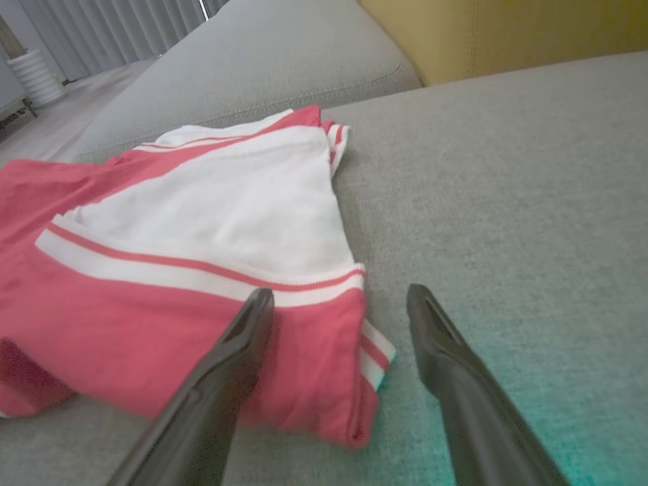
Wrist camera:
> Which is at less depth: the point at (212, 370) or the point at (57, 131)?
The point at (212, 370)
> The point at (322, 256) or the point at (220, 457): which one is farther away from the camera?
The point at (322, 256)
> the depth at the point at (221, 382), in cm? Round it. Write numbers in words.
Seven centimetres
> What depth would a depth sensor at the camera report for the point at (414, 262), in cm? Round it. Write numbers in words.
Thirteen centimetres
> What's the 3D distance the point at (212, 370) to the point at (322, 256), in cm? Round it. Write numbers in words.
Six centimetres
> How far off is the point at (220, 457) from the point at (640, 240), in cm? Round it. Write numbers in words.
Fifteen centimetres
